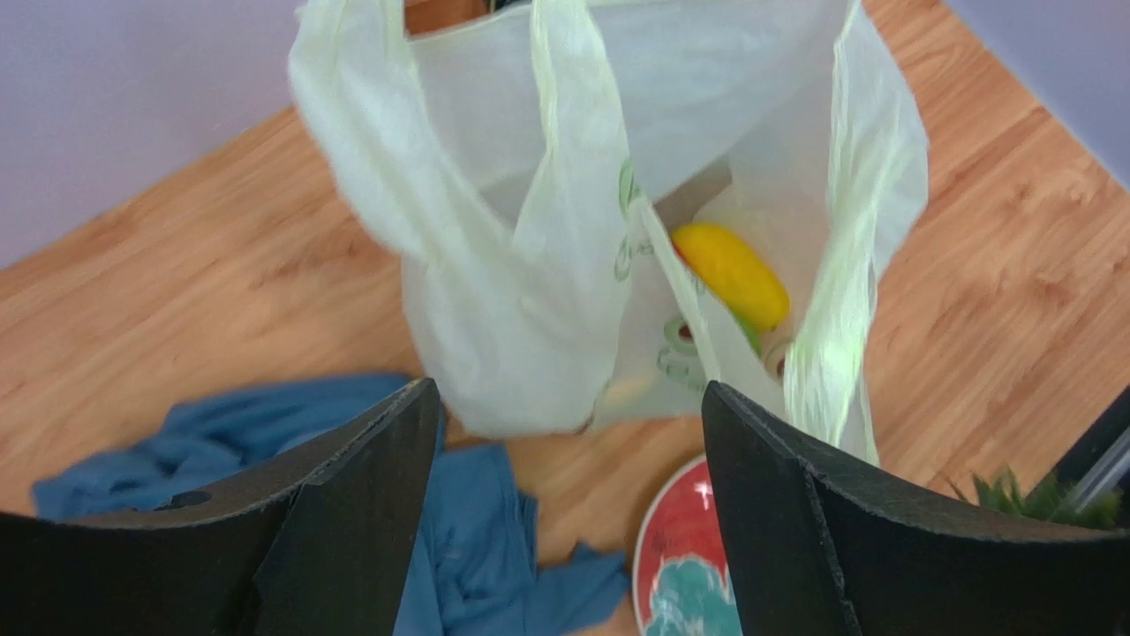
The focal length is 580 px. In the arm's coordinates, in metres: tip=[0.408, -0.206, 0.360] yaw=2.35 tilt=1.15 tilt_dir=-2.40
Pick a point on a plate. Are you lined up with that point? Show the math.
Plate: at (684, 606)
Where the gripper would land if lowered straight down: (537, 456)
Gap right in the image ≈ 0.120 m
Gap up in the image ≈ -0.116 m
Image right, in the arm's axes = (cos(yaw), sin(yaw)) = (cos(2.35), sin(2.35)) = (-0.703, 0.711)
Image up, in the arm's axes = (-sin(yaw), cos(yaw)) = (-0.711, -0.703)
Move = gap right × image right + gap up × image up = 0.120 × (-0.703, 0.711) + (-0.116) × (-0.711, -0.703) = (-0.002, 0.167) m
Target = tip + move = (0.408, -0.206) + (-0.002, 0.167) = (0.406, -0.039) m
Length of the move = √((-0.002)² + 0.167²) = 0.167 m
Lined up (within 0.02 m)? 0.167 ≥ 0.02, so no
